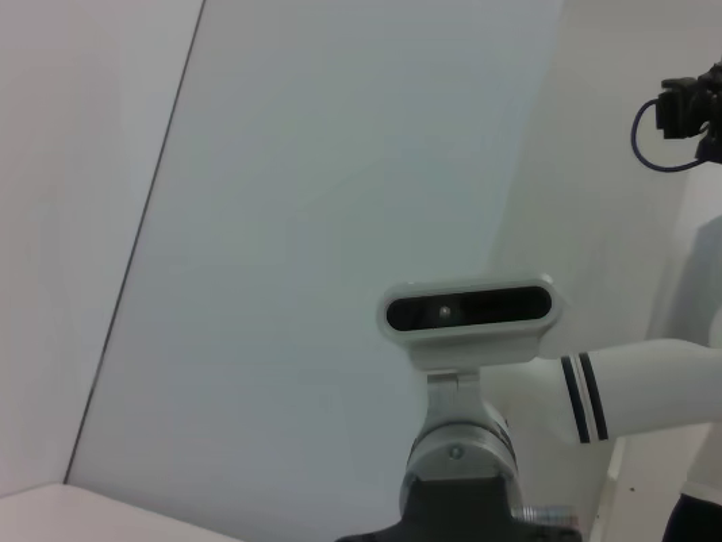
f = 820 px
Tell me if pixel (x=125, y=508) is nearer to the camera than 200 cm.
Yes
